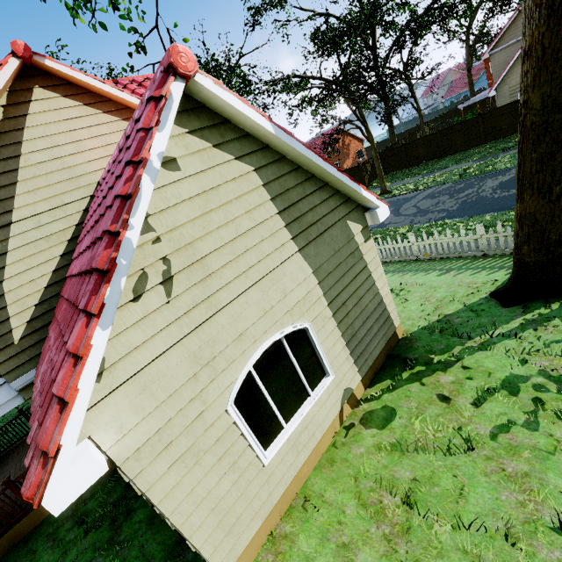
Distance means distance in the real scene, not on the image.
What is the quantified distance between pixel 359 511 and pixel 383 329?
3597 millimetres

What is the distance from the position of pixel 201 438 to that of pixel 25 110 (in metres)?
8.06

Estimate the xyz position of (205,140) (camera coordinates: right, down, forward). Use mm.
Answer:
(-1040, -1917, 3846)

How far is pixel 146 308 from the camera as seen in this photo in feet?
11.0

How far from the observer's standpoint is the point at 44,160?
6570 millimetres

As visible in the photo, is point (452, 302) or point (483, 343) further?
point (452, 302)

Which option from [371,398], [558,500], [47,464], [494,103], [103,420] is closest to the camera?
[47,464]

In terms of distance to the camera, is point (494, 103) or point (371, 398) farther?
point (494, 103)

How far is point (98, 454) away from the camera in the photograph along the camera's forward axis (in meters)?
2.91

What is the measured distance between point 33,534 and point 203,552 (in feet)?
20.0

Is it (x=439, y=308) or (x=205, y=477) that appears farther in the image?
(x=439, y=308)

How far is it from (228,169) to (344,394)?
15.6 feet

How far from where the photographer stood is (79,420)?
8.82 ft

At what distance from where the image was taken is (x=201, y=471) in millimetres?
3762

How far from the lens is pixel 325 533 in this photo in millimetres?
4227

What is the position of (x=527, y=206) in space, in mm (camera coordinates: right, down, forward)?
(5211, -1570, 5945)

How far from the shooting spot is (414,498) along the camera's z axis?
4148 millimetres

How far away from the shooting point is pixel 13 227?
6242 mm

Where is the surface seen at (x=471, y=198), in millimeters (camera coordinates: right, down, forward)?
(9723, -4180, 14305)

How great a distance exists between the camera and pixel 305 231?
508 centimetres

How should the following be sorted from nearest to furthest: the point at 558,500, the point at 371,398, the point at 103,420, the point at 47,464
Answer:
the point at 47,464
the point at 103,420
the point at 558,500
the point at 371,398

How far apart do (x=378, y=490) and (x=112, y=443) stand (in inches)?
155

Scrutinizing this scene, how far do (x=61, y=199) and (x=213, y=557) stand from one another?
25.6 ft
